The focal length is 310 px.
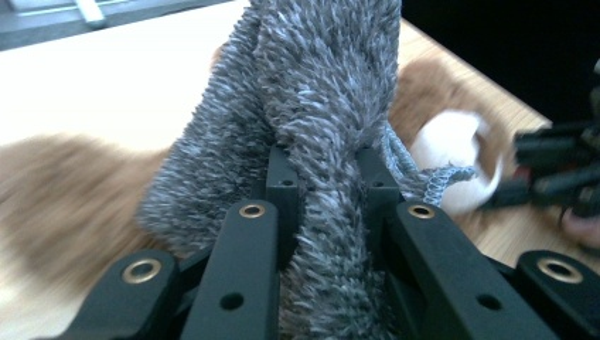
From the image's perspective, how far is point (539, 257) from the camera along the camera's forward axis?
0.062 metres

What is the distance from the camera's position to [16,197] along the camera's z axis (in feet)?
0.755

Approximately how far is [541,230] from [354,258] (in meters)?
0.308

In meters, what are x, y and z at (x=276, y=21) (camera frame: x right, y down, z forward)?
(-0.008, -0.048, 0.099)

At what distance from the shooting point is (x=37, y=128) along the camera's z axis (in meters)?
0.267

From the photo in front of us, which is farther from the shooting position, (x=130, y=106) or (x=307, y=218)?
(x=130, y=106)

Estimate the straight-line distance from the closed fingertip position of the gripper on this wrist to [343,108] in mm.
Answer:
20

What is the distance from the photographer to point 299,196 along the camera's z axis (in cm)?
8.8

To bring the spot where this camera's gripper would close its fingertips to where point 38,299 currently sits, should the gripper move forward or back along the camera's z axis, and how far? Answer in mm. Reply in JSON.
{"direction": "forward", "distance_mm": 88}

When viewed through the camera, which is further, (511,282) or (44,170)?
(44,170)

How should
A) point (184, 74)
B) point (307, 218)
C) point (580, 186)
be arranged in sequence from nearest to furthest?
point (307, 218), point (580, 186), point (184, 74)

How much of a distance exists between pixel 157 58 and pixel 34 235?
0.704ft

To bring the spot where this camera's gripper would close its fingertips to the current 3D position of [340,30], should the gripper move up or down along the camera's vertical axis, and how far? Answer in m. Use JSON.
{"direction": "up", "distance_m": 0.041}

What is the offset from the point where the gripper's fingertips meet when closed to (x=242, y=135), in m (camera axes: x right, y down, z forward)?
(-0.027, -0.009, 0.010)

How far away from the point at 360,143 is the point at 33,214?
0.830 ft

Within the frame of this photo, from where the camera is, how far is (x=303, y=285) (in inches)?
3.21

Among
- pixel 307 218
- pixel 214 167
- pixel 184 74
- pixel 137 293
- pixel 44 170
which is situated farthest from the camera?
pixel 184 74

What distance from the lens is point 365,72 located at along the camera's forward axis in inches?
4.05

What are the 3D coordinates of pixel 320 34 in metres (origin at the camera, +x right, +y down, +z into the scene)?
(0.007, -0.044, 0.099)

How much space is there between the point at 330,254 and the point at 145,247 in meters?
0.192

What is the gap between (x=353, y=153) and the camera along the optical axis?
0.319 ft

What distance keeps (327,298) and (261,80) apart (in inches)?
2.77

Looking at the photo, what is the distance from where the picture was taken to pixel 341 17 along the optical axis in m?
0.099

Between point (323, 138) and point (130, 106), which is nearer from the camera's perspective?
point (323, 138)

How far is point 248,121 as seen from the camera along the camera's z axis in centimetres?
11.6

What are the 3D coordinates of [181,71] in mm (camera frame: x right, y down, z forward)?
(-131, -109, 338)
